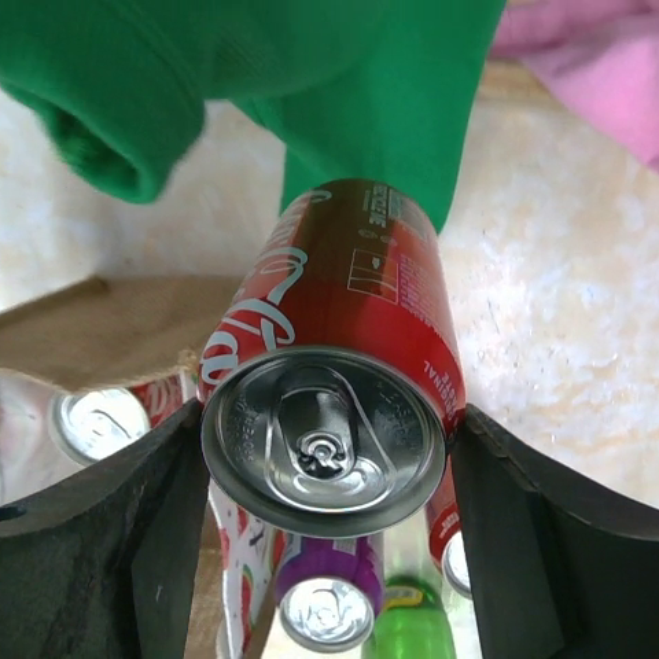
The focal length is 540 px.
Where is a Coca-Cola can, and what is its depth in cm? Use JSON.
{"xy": [332, 391], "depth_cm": 11.3}
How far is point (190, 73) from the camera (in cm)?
10.7
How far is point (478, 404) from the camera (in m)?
0.39
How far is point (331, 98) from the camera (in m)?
0.25
